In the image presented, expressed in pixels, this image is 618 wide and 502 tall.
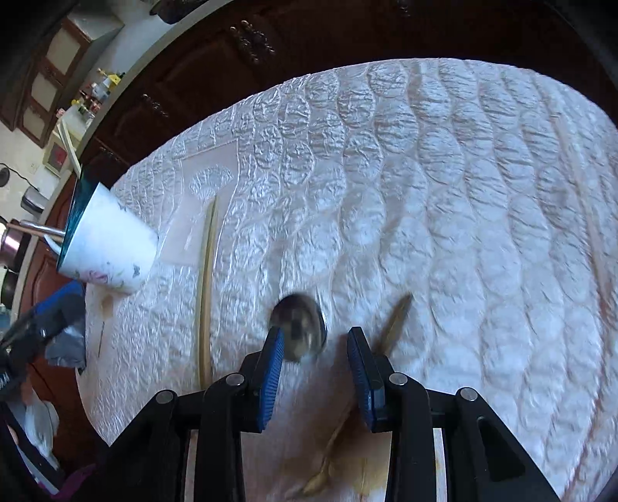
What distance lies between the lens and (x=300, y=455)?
0.104 m

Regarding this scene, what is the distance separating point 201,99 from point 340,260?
31.67 inches

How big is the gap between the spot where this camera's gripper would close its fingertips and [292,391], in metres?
0.032

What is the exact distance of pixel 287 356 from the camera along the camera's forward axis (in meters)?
0.128

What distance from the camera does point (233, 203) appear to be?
200 millimetres

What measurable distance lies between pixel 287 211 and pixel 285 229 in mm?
16

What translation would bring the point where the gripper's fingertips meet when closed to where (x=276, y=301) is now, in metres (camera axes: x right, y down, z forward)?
(-0.023, -0.020, 0.019)

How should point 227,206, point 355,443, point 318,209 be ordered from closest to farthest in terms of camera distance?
point 355,443, point 318,209, point 227,206

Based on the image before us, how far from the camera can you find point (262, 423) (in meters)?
0.068

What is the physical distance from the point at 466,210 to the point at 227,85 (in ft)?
2.531

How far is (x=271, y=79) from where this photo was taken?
0.528 metres

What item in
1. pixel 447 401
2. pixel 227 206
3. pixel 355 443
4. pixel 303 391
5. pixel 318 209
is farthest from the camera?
pixel 227 206

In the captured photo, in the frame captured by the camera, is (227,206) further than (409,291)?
Yes

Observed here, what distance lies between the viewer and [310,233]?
6.15 inches

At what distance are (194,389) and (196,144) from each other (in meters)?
0.250

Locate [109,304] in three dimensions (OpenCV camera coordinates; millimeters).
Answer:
(-305, 45, 261)

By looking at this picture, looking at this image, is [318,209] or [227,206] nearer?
[318,209]

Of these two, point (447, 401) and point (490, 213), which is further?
point (490, 213)

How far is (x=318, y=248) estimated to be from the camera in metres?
0.151

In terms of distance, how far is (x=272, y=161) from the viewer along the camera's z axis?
18.7cm

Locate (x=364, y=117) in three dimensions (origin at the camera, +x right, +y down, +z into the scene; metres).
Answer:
(0.039, -0.117, 0.146)

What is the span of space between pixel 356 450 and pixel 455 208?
0.145 metres

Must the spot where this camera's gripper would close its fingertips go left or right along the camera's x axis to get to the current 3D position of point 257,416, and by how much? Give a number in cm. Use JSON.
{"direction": "left", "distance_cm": 1.9}

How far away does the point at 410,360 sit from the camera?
0.104 metres

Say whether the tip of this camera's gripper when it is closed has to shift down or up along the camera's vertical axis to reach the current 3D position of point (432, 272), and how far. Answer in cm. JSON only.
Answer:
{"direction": "up", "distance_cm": 3.8}

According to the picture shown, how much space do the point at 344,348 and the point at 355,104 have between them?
0.562ft

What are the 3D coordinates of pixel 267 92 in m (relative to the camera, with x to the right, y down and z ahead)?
(-0.042, -0.174, 0.176)
